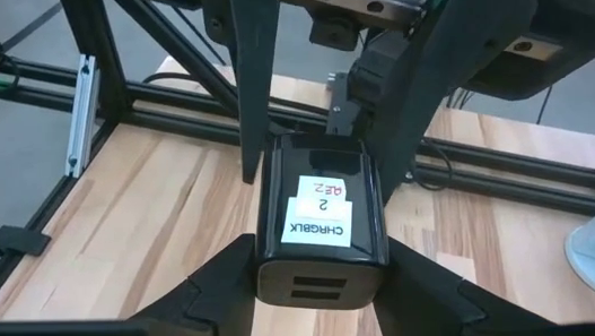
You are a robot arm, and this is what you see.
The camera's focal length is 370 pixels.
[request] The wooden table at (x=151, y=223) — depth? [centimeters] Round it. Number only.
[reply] 42
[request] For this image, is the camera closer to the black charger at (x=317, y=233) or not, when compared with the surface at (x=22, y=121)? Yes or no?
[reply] Yes
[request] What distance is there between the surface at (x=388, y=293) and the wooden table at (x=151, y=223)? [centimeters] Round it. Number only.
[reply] 38
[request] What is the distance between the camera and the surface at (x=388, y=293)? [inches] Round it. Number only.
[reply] 3
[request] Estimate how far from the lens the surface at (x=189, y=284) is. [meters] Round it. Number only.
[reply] 0.07
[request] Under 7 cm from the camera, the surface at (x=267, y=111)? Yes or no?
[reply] No
